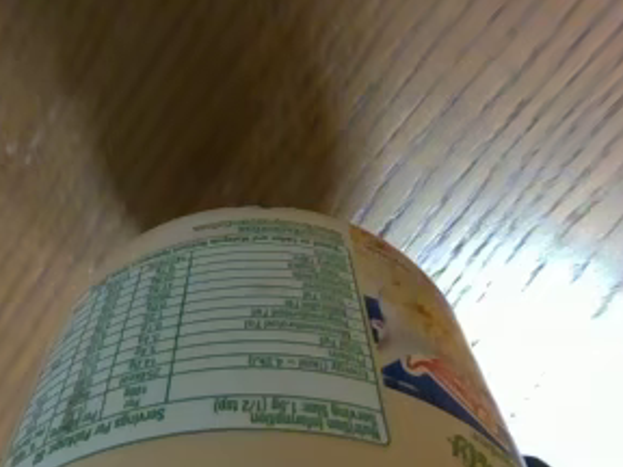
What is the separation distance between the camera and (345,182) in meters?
0.143

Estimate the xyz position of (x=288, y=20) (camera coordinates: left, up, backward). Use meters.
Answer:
(0.004, 0.039, -0.130)

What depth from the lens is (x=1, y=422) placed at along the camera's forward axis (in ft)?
0.550

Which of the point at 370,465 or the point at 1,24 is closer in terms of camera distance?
the point at 370,465

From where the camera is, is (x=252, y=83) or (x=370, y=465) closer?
(x=370, y=465)

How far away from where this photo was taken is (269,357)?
0.235 ft

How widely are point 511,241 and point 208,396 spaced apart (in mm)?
97

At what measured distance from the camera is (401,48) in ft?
0.436

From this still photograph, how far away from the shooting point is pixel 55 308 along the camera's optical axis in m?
0.154

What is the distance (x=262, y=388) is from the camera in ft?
0.222

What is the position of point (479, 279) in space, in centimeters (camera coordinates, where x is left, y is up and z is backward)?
(-3.5, -1.0, -15.2)

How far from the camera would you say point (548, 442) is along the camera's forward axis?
16.9cm

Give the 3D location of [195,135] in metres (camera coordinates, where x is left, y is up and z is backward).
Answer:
(0.023, 0.019, -0.139)

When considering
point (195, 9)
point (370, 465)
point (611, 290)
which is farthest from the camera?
point (611, 290)

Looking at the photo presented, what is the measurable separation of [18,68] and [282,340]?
9.1 cm

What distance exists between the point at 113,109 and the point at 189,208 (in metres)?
0.025

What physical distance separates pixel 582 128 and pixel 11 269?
4.77 inches

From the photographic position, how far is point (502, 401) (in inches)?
6.48

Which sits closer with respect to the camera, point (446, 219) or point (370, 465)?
point (370, 465)

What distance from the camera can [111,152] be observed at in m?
0.140

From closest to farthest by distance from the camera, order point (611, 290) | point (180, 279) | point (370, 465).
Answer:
point (370, 465)
point (180, 279)
point (611, 290)

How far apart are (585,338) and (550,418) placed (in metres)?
0.022

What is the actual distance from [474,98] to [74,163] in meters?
0.080
